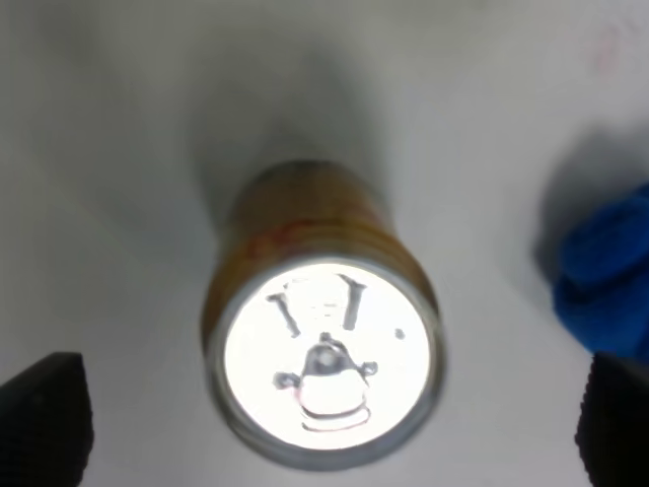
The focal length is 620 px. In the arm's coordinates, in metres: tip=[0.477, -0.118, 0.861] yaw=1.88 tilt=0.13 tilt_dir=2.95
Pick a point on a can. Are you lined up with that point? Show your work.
Can: at (320, 329)
Going straight down, the gripper lands at: (325, 334)
Gap right in the picture: about -0.001 m
Gap up in the picture: about 0.001 m
Picture right, in the arm's axes = (cos(yaw), sin(yaw)) = (cos(1.88), sin(1.88)) = (-0.304, 0.953)
Picture up, in the arm's axes = (-sin(yaw), cos(yaw)) = (-0.953, -0.304)
Move = gap right * picture right + gap up * picture up = -0.001 * (-0.304, 0.953) + 0.001 * (-0.953, -0.304) = (-0.001, -0.001) m
New position = tip + move = (0.477, -0.118) + (-0.001, -0.001) = (0.476, -0.119) m
Distance to move = sqrt((-0.001)^2 + (-0.001)^2) = 0.001 m
Lined up (within 0.02 m)? 0.001 < 0.02, so yes
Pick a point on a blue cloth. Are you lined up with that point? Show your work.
Blue cloth: at (602, 284)
Going straight down, the gripper lands at: (325, 334)
Gap right in the picture: about 0.099 m
Gap up in the picture: about -0.008 m (measured in the arm's xy plane; from this camera angle, the point appears above the landing spot)
Picture right, in the arm's axes = (cos(yaw), sin(yaw)) = (cos(1.88), sin(1.88)) = (-0.304, 0.953)
Picture up, in the arm's axes = (-sin(yaw), cos(yaw)) = (-0.953, -0.304)
Move = gap right * picture right + gap up * picture up = 0.099 * (-0.304, 0.953) + (-0.008) * (-0.953, -0.304) = (-0.022, 0.097) m
New position = tip + move = (0.477, -0.118) + (-0.022, 0.097) = (0.455, -0.021) m
Distance to move = sqrt((-0.022)^2 + 0.097^2) = 0.099 m
Lined up (within 0.02 m)? 0.099 >= 0.02, so no
